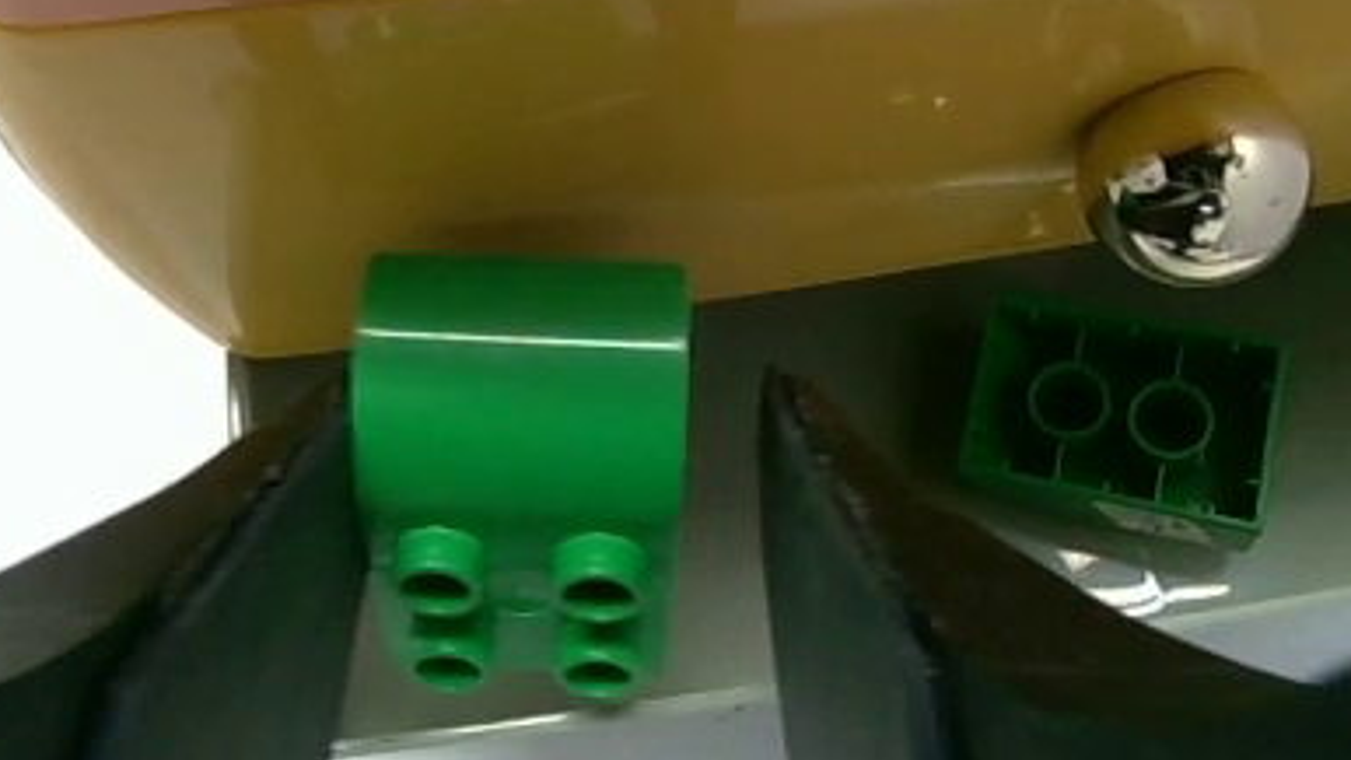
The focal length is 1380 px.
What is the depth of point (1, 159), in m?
0.29
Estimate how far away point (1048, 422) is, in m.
0.18
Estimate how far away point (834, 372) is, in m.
0.18
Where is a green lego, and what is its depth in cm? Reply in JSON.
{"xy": [1125, 425], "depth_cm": 17.5}
